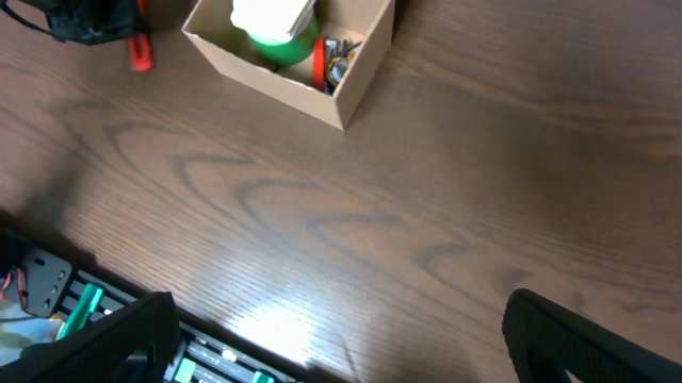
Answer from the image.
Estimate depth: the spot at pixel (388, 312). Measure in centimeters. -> 39.4 centimeters
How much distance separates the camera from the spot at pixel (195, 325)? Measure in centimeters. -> 41.5 centimeters
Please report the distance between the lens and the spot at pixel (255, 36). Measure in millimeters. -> 396 millimeters
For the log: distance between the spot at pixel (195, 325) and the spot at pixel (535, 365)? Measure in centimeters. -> 41.6 centimeters
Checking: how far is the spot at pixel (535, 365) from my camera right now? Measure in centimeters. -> 8.2 centimeters
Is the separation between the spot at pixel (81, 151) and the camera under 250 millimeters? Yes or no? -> No
